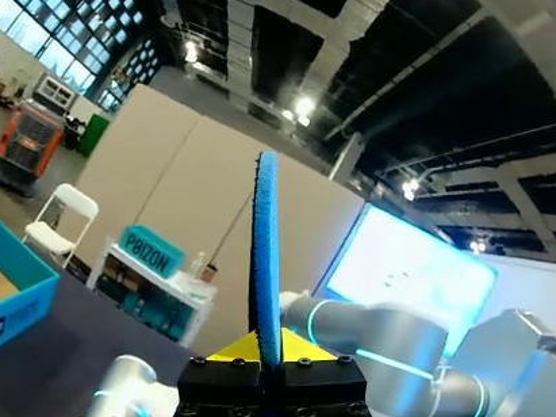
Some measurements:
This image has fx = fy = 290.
What distance is the surface at <122, 268> from the camera at (metres)? Approximately 1.61 m.
Which is further off, the surface at <512, 237> or the surface at <405, 408>? The surface at <512, 237>.
How far into the scene is the surface at <121, 202>, counting from the camera (metres)? Approximately 2.24 m.
Given the surface at <461, 179> and the surface at <80, 389>, return the one farther from the camera. The surface at <461, 179>.
how far between the surface at <122, 268> and the surface at <461, 179>
Answer in metres. Approximately 6.47 m.
I'm wondering how far the surface at <459, 188> is from the surface at <80, 389>. Answer in metres. Approximately 7.22 m.
